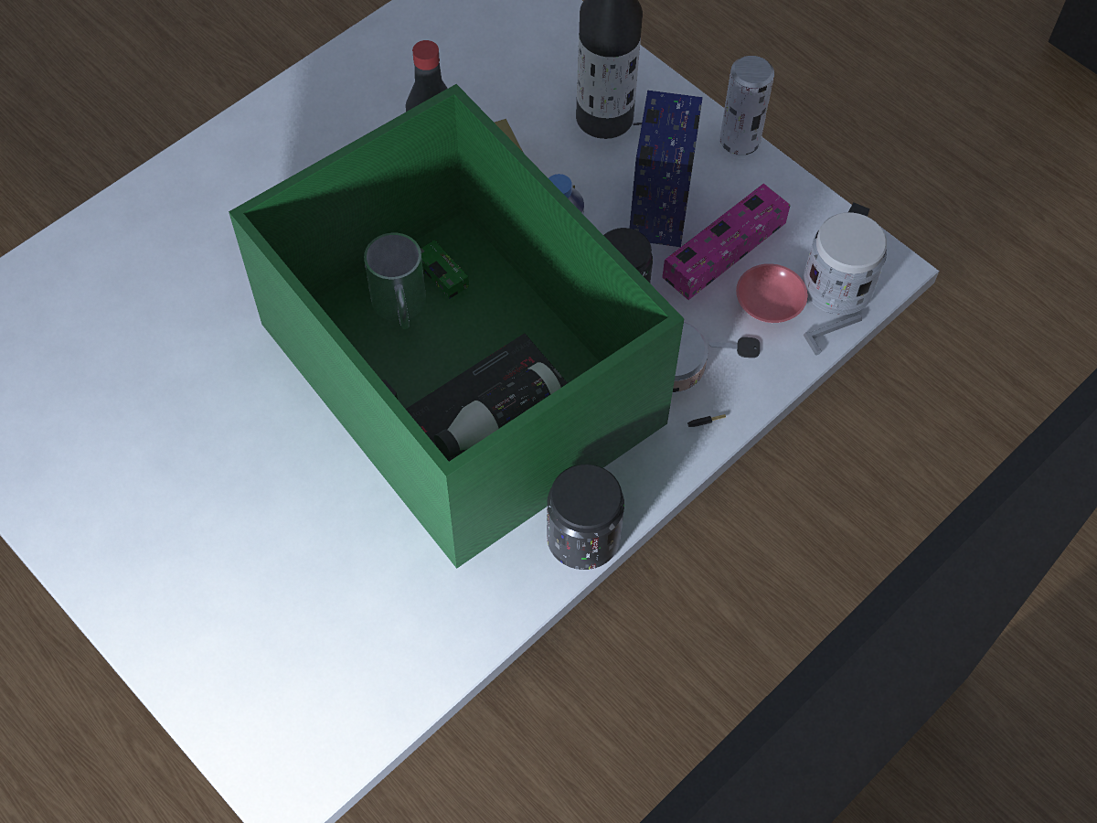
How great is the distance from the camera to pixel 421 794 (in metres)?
2.339

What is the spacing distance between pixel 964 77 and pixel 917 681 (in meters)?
1.885

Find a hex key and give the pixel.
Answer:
(827, 330)

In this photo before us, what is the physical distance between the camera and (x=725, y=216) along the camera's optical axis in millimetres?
1792

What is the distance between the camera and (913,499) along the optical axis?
2.608 m

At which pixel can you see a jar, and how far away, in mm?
(584, 517), 1513 mm

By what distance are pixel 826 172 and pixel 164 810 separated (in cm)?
175.2

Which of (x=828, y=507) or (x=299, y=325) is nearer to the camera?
(x=299, y=325)

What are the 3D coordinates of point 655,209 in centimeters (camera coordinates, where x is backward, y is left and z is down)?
(-175.9, -12.9, -24.3)

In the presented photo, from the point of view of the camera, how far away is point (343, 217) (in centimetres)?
168.2

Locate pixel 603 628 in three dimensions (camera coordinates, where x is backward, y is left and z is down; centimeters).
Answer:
(-248.1, -9.4, 36.9)

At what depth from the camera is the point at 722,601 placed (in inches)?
98.74

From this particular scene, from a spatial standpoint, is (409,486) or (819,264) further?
(819,264)

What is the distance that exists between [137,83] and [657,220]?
170.4 centimetres

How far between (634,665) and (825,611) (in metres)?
0.344

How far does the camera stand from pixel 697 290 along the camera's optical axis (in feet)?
5.825

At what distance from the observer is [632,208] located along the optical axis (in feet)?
5.791

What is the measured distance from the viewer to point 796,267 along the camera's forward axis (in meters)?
1.802

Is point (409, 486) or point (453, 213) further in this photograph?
point (453, 213)
